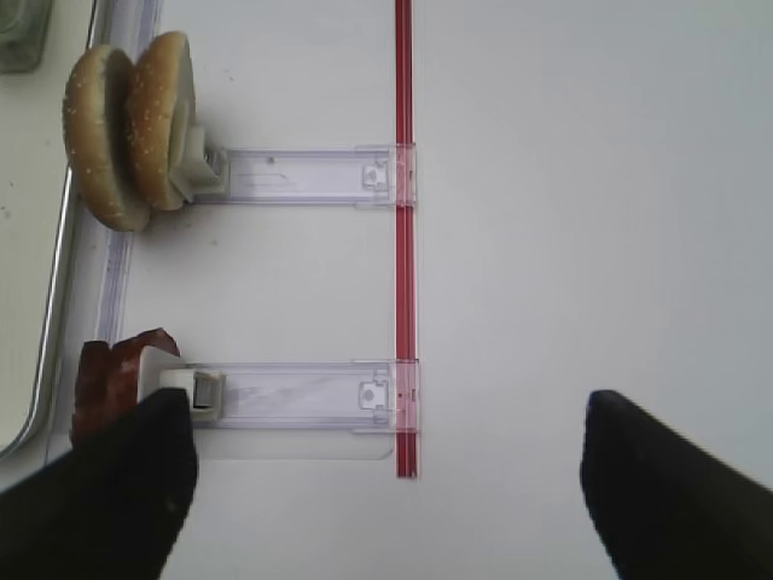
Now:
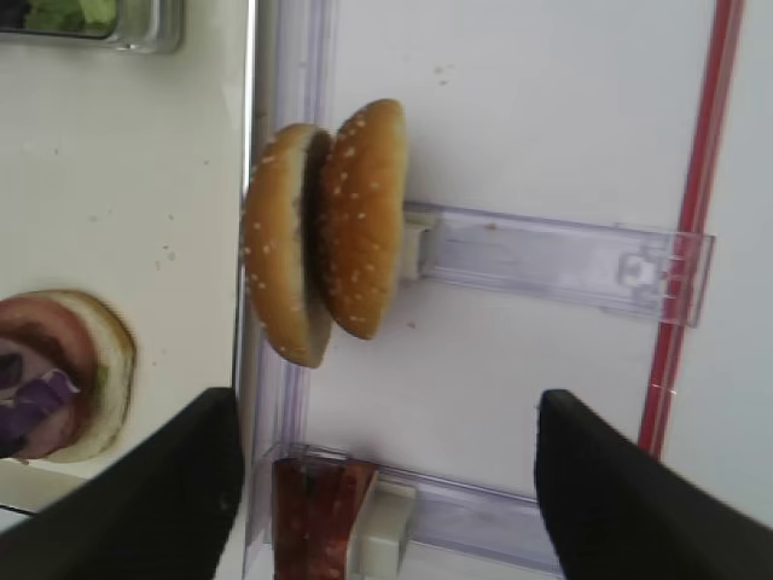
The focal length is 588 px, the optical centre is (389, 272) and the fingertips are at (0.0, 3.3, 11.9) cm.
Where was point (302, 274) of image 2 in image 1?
[104, 101]
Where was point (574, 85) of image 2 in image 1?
[318, 69]
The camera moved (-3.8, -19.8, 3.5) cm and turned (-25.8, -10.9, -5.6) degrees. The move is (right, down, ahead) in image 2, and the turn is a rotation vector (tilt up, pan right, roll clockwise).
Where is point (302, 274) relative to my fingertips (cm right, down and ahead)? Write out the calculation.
In image 1: (104, 101)
Lens distortion: small
With the camera's turn undone = (104, 101) rotated by (25.8, 10.9, 5.6) degrees = (209, -257)
Shift in y = -257 - 274 = -531 px
Pixels from centre = -257 - 272 = -529 px
Depth = (focal length · move down - pixels from centre · move ahead) / shift = (588 · (-19.8) - (-529) · 3.5) / (-531) = (-11642.4 - (-1851.5)) / (-531) = -9790.9 / (-531) = 18.4 cm
Right of the camera = (x - centre x) · depth / focal length = (302 - 389) · 18.4 / 588 = -2.7 cm
Down from the camera = (y - centre y) · depth / focal length = (274 - 272) · 18.4 / 588 = 0.1 cm
From the fingertips = (right, down, depth) - fingertips = (-2.7, 0.1, 18.4) - (0.0, 3.3, 11.9) = (-2.7, -3.2, 6.5) cm
Between the fingers? no
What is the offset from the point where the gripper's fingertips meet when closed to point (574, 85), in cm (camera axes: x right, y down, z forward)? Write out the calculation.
In image 1: (318, 69)
Lens distortion: small
With the camera's turn undone = (318, 69) rotated by (25.8, 10.9, 5.6) degrees = (470, -315)
Shift in y = -315 - 85 = -400 px
Pixels from centre = -315 - 272 = -587 px
Depth = (focal length · move down - pixels from centre · move ahead) / shift = (588 · (-19.8) - (-587) · 3.5) / (-400) = (-11642.4 - (-2054.5)) / (-400) = -9587.9 / (-400) = 24.0 cm
Right of the camera ≈ 7.4 cm
Down from the camera ≈ -7.5 cm
From the fingertips = (right, down, depth) - fingertips = (7.4, -7.5, 24.0) - (0.0, 3.3, 11.9) = (7.4, -10.8, 12.1) cm
Between the fingers? no
